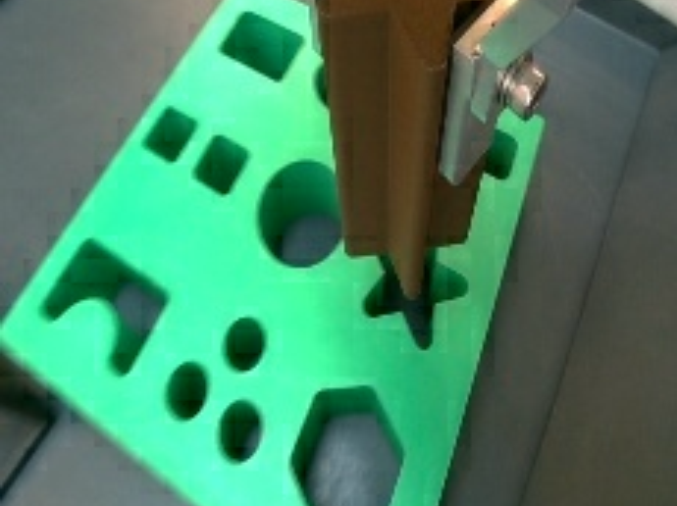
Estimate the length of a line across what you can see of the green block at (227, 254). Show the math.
Real span ≈ 22.7 cm
Edges: (95, 191), (471, 373)
Apparent span = √((471 − 95)² + (373 − 191)²) = 418 px
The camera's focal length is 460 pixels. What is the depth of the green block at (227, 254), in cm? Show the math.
Distance from the camera = focal length × real span / apparent span = 460 × 22.7 / 418 = 25.0 cm
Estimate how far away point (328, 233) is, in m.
0.310
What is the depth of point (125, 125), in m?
0.353
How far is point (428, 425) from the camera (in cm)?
21.8
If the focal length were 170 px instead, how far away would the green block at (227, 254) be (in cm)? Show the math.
Distance from the camera = focal length × real span / apparent span = 170 × 22.7 / 418 = 9.2 cm
